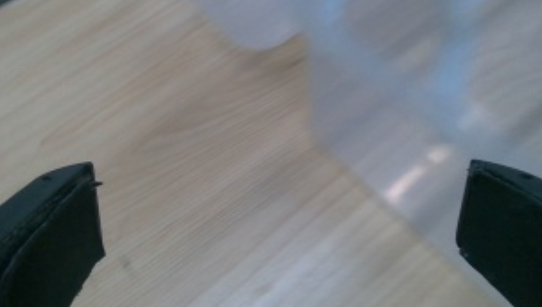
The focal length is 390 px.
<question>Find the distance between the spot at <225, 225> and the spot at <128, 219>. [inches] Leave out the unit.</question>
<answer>2.4</answer>
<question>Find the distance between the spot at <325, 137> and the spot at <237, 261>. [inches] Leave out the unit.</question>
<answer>3.8</answer>
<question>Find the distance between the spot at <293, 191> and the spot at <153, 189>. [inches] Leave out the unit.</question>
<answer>3.5</answer>
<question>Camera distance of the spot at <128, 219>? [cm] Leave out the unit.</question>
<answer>23.3</answer>
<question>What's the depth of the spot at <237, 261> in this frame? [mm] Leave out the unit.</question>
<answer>216</answer>
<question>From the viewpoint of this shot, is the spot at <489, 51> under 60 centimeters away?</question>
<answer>yes</answer>
